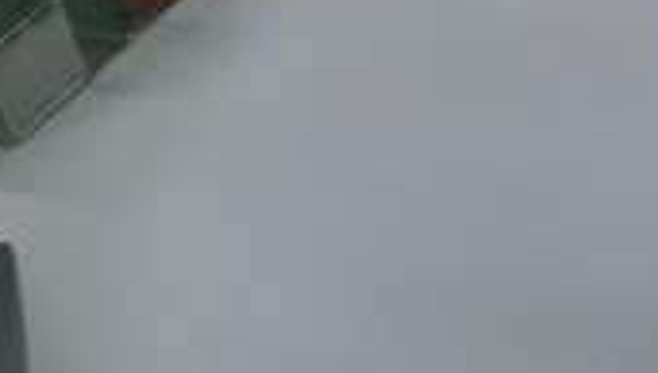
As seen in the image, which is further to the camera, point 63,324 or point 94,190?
point 94,190

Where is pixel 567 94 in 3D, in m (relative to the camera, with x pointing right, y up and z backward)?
(0.066, 0.026, -0.232)

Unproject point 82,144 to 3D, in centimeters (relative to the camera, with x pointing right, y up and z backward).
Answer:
(-7.2, 1.2, -24.9)

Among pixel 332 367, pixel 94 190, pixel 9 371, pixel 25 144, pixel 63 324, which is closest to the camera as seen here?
pixel 9 371

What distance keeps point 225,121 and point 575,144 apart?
100 millimetres

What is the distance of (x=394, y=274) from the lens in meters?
0.191

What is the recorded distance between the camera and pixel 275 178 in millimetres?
223

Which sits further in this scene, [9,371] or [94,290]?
[94,290]

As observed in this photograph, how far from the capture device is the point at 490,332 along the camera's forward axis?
0.572 feet

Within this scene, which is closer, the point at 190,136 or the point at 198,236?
the point at 198,236

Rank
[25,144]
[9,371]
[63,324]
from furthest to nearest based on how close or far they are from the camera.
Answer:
[25,144], [63,324], [9,371]

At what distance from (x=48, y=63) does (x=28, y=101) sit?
0.044 ft

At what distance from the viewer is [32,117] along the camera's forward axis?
0.839 feet

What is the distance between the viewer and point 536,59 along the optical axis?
247 millimetres

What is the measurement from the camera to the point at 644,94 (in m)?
0.227

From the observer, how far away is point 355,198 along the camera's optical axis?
21.3cm

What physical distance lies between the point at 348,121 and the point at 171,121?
54 mm

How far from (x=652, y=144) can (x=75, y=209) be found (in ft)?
0.500

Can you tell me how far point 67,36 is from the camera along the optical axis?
0.259m

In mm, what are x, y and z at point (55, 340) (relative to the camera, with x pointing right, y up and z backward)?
(-63, -35, -192)

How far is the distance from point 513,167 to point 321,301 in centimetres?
6.3

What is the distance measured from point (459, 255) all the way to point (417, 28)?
0.102m

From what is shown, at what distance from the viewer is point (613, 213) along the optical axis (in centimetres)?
19.4
